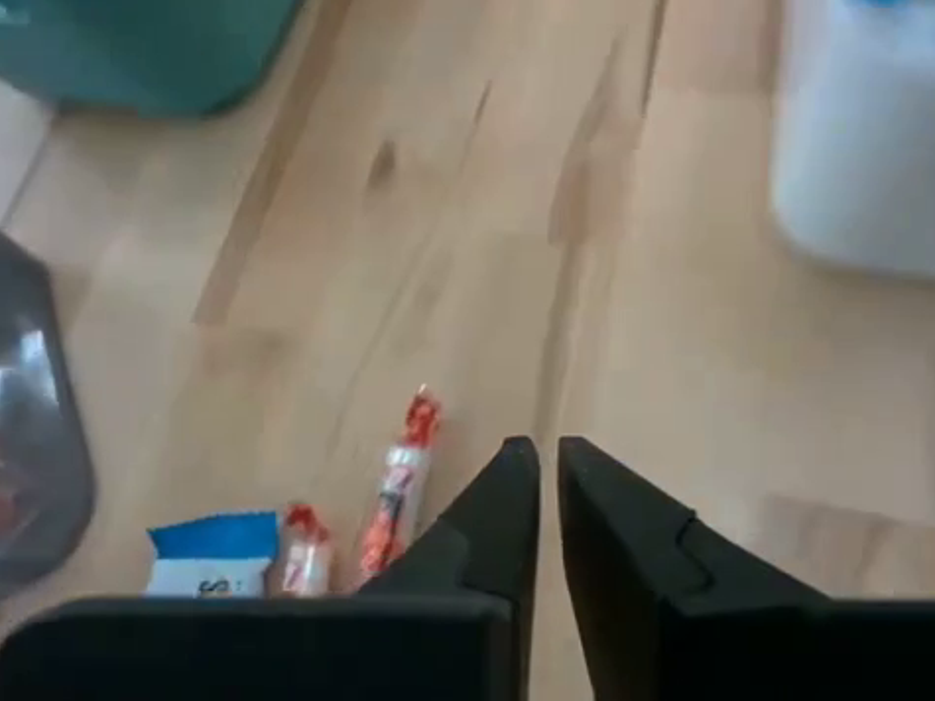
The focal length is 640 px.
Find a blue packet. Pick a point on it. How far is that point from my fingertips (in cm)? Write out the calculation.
Where the fingertips would meet: at (548, 463), depth ≈ 11.0 cm
Blue packet: at (215, 550), depth ≈ 16.8 cm
Forward = object depth - fingertip depth = 16.8 - 11.0 = 5.8 cm
Right of the fingertips ≈ -8.3 cm
Down from the fingertips ≈ 3.3 cm
Total distance = √(forward² + right² + down²) = √(5.8² + (-8.3)² + 3.3²) = 10.6 cm
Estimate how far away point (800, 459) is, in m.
0.164
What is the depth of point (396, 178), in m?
0.215
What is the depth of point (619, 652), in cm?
7.1
